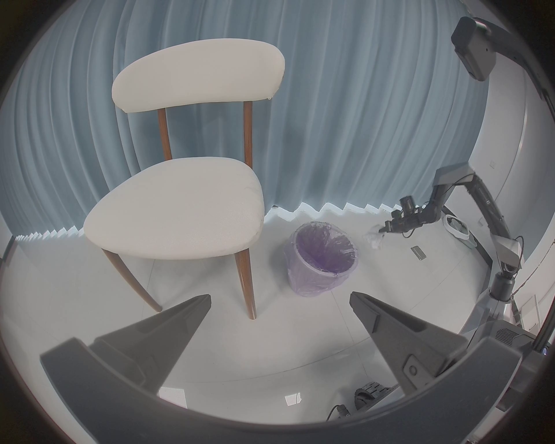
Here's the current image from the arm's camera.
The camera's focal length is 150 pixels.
The spot at pixel (158, 231) appears at a camera distance of 203 mm.
Between the spot at pixel (247, 278) and the spot at pixel (202, 194), the one that lies farther from the camera is the spot at pixel (247, 278).
The spot at pixel (148, 211) is at a depth of 229 mm.
Relative to the spot at pixel (255, 104), the spot at pixel (363, 253) is further back by 259 mm.
